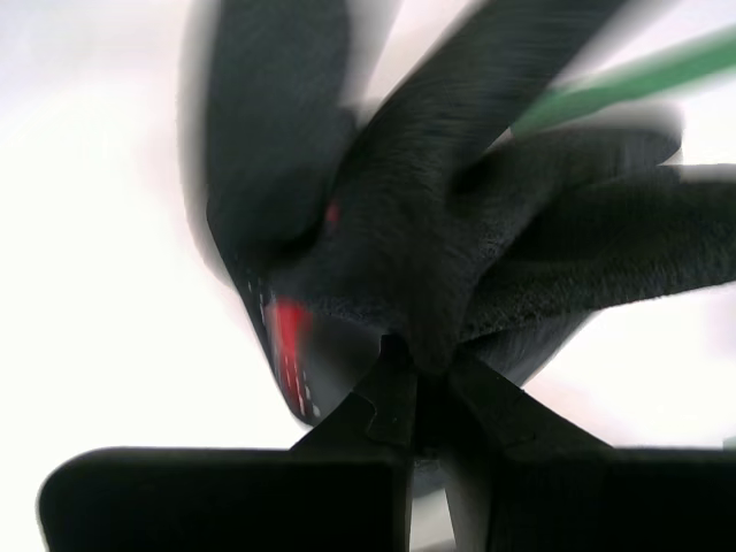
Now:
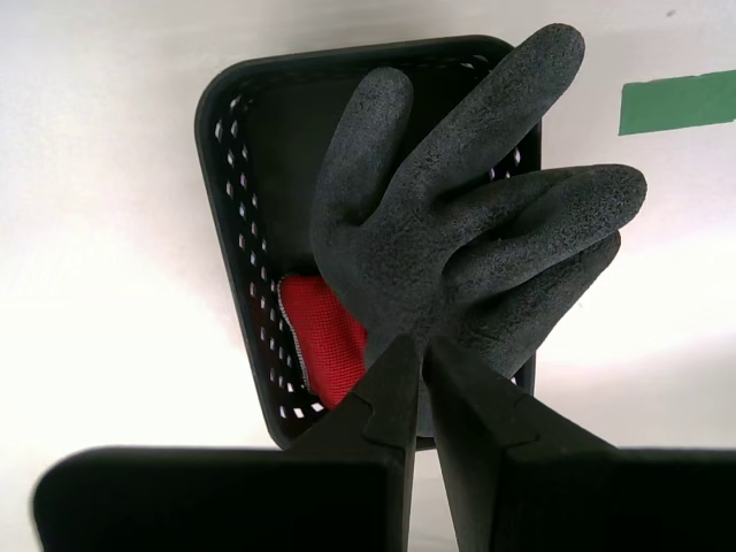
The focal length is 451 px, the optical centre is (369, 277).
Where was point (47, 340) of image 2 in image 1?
[123, 387]
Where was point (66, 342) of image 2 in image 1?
[136, 386]
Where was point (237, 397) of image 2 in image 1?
[267, 407]
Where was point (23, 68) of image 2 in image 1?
[88, 198]
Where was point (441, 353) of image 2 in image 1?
on the gripper
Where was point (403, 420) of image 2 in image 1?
on the gripper
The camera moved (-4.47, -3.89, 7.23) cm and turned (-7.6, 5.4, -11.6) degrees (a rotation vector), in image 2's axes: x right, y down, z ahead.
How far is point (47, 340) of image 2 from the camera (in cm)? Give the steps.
Same point in image 1: (123, 387)
Lens distortion: small
Corrected for the turn = (123, 387) rotated by (7.6, -5.4, 11.6) degrees = (57, 272)
Parallax in y = 272 - 340 = -68 px
Pixels from centre = 272 - 277 = -5 px
Depth = (focal length · move down - pixels from centre · move ahead) / parallax = (451 · (-3.89) - (-5) · 7.23) / (-68) = (-1754.39 - (-36.15)) / (-68) = -1718.24 / (-68) = 25.3 cm
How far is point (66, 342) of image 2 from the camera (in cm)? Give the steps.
Same point in image 1: (136, 386)
Lens distortion: small
Corrected for the turn = (136, 386) rotated by (7.6, -5.4, 11.6) degrees = (72, 274)
Parallax in y = 274 - 342 = -68 px
Pixels from centre = 274 - 277 = -3 px
Depth = (focal length · move down - pixels from centre · move ahead) / parallax = (451 · (-3.89) - (-3) · 7.23) / (-68) = (-1754.39 - (-21.69)) / (-68) = -1732.7 / (-68) = 25.5 cm
